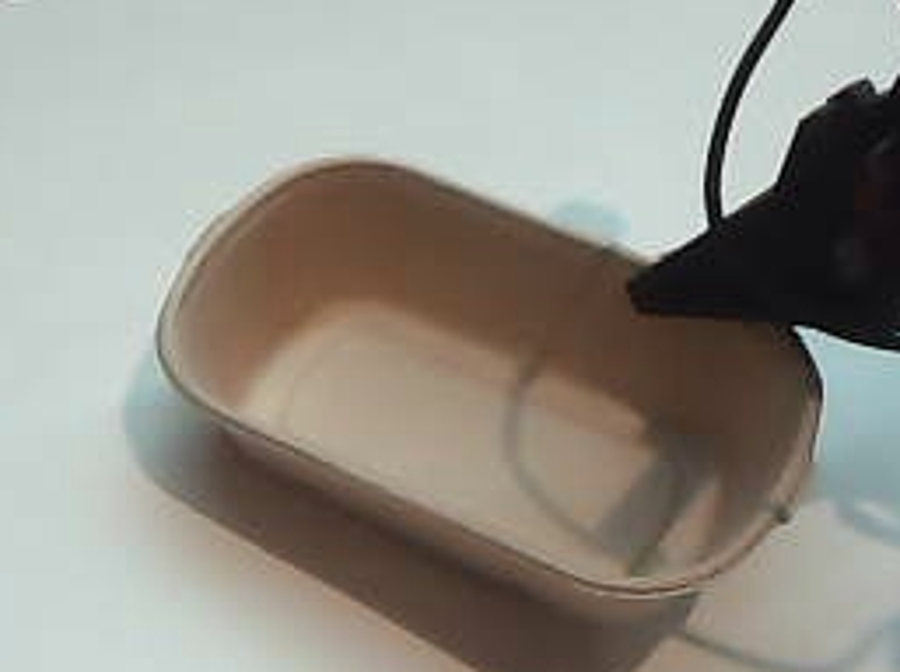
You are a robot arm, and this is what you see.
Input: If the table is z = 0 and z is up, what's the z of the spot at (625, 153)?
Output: 0.000 meters
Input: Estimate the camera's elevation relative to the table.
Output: 0.387 meters
